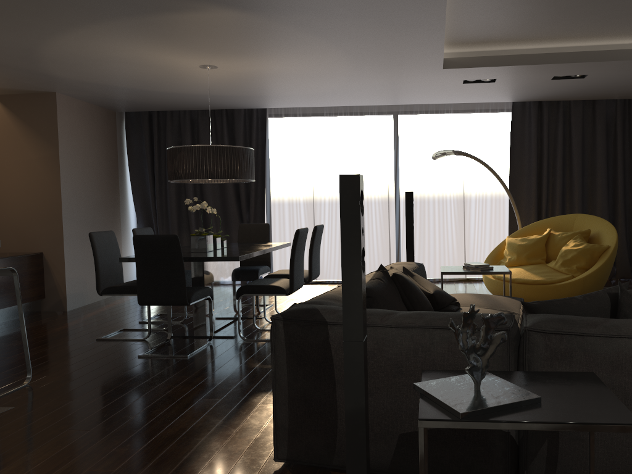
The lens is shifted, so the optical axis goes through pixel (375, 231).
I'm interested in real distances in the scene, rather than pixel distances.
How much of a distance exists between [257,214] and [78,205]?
2280 millimetres

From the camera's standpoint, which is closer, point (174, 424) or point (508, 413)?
point (508, 413)

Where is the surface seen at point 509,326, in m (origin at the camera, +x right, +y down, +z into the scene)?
(0.52, 0.37, 2.13)

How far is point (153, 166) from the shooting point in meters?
7.78

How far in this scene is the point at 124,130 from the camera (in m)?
7.70

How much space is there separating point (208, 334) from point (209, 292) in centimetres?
50

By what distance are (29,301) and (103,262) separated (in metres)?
1.86

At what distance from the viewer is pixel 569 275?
17.7 feet

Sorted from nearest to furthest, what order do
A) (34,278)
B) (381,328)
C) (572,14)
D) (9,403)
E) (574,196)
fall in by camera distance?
1. (381,328)
2. (9,403)
3. (572,14)
4. (34,278)
5. (574,196)

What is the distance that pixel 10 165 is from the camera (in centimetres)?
624

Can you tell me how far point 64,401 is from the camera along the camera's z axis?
3.31 meters

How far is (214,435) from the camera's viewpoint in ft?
9.11

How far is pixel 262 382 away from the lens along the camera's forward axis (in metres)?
3.59

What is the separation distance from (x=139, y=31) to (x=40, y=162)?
3016 millimetres

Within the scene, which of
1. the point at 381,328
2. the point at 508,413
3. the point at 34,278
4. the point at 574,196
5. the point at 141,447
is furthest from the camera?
the point at 574,196

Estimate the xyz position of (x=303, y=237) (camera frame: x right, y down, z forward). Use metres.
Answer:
(-0.64, 0.05, 4.80)

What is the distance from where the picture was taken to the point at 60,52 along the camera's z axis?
4.61m

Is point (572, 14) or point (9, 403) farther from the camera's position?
point (572, 14)

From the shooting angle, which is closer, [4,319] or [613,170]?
[4,319]

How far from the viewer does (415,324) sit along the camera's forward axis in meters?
2.24

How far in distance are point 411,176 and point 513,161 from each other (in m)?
1.46

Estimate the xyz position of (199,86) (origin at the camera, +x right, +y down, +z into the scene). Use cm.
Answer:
(-194, -160, 598)

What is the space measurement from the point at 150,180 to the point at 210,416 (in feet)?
18.1
